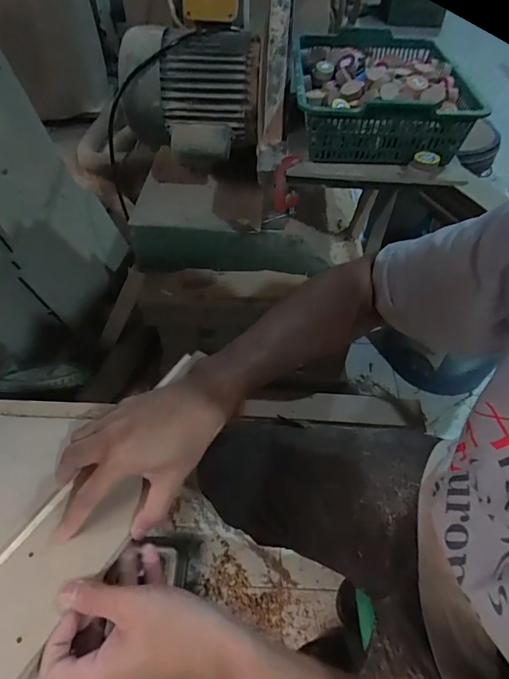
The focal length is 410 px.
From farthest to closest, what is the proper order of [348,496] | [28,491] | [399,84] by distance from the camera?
[399,84] > [348,496] > [28,491]

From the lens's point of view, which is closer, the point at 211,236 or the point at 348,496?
the point at 348,496

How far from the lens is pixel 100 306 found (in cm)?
111.1

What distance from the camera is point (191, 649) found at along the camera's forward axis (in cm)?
26.0

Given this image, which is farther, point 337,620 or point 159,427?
point 337,620

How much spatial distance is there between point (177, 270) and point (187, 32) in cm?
38.3

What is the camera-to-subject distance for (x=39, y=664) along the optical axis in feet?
0.934

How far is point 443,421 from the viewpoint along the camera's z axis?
1.008 m

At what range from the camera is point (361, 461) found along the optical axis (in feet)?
1.708

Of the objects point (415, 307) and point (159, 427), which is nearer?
point (159, 427)

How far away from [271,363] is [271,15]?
19.05 inches

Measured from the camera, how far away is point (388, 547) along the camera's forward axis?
1.455ft

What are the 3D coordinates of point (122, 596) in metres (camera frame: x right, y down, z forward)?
(-0.090, 0.175, 0.281)

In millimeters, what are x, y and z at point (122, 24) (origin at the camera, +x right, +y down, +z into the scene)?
(-583, -1392, 1822)

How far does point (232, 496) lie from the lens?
0.546 metres

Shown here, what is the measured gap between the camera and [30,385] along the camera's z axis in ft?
3.014

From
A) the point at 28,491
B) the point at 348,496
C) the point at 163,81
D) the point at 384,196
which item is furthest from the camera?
the point at 384,196

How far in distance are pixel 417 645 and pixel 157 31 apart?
0.873 meters

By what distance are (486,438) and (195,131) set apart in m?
0.616

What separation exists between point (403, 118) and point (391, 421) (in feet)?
1.911

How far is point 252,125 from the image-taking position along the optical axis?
2.270ft

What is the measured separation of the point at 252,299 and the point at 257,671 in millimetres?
578

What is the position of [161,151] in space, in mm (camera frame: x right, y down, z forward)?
(-195, -393, 864)
